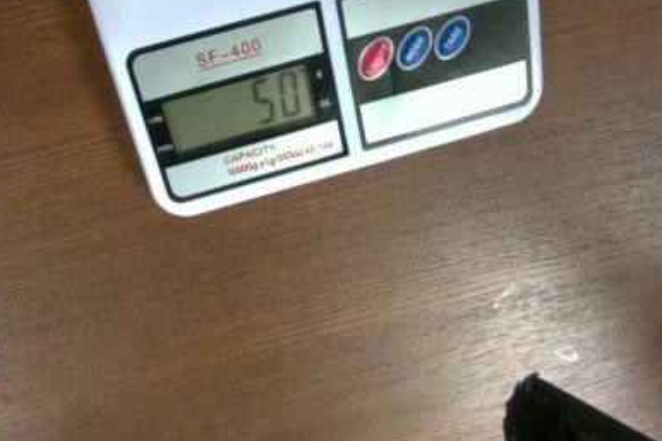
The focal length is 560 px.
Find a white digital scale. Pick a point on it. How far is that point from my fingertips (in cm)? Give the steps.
Where the fingertips would meet: at (251, 404), depth ≈ 9.5 cm
White digital scale: at (318, 23), depth ≈ 19.0 cm
Forward = object depth − fingertip depth = 19.0 − 9.5 = 9.5 cm
Right of the fingertips ≈ 2.2 cm
Down from the fingertips ≈ -9.7 cm
Straight-line distance = √(forward² + right² + down²) = √(9.5² + 2.2² + (-9.7)²) = 13.8 cm
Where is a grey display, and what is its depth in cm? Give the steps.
Location: (264, 102)
Edge pixels: (169, 127), (309, 90)
Size in pixels = √((309 − 169)² + (127 − 90)²) = 145 px
Actual size ≈ 5.1 cm
Distance = focal length × actual size ÷ size in pixels = 560 × 5.1 ÷ 145 = 19.7 cm
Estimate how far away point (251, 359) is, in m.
0.238
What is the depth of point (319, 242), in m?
0.230
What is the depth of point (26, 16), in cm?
19.9
